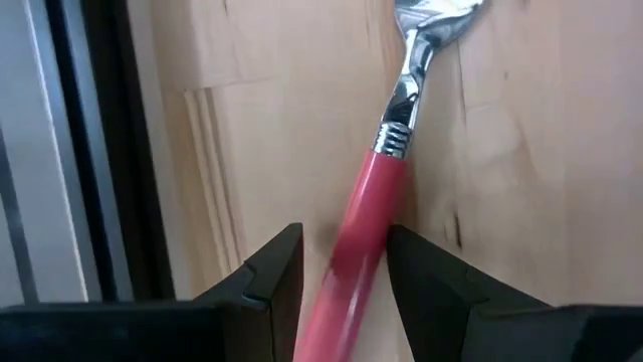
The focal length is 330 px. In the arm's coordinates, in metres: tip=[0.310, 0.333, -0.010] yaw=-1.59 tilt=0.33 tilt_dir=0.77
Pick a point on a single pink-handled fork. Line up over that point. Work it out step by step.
Single pink-handled fork: pixel (370, 216)
Spot straight below the gripper: (353, 240)
Error right in the image ≈ 0.007 m
Error up in the image ≈ 0.012 m
Image right, in the arm's axes = (cos(yaw), sin(yaw)) = (cos(-1.59), sin(-1.59)) = (-0.019, -1.000)
Image up, in the arm's axes = (-sin(yaw), cos(yaw)) = (1.000, -0.019)
Move = error right × image right + error up × image up = 0.007 × (-0.019, -1.000) + 0.012 × (1.000, -0.019) = (0.012, -0.007) m
Target = tip + move = (0.310, 0.333) + (0.012, -0.007) = (0.322, 0.326) m
Length of the move = √(0.012² + (-0.007)²) = 0.014 m
Lined up to begin with (within 0.02 m)? 0.014 < 0.02, so yes
